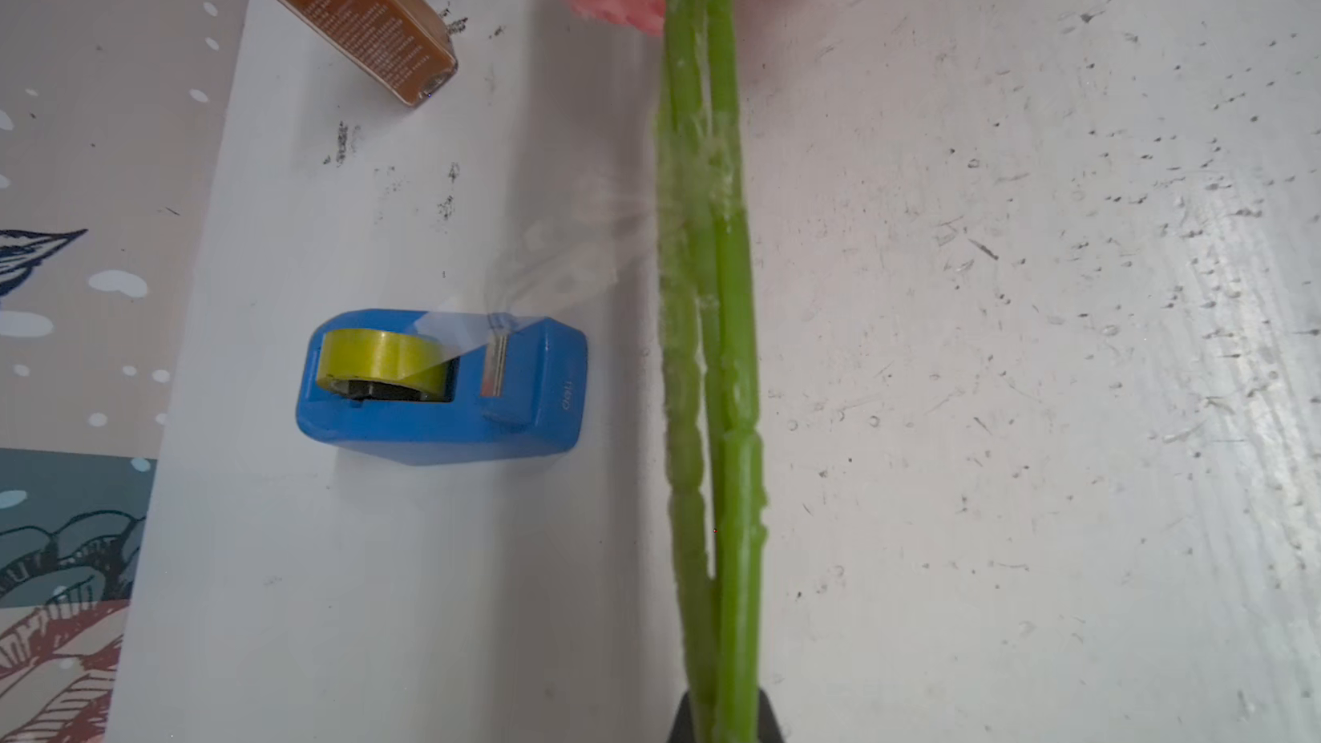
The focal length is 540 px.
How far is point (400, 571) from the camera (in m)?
0.256
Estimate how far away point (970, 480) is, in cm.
17.5
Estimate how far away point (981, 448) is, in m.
0.175
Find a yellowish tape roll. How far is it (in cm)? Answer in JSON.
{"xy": [389, 366], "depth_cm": 21.0}
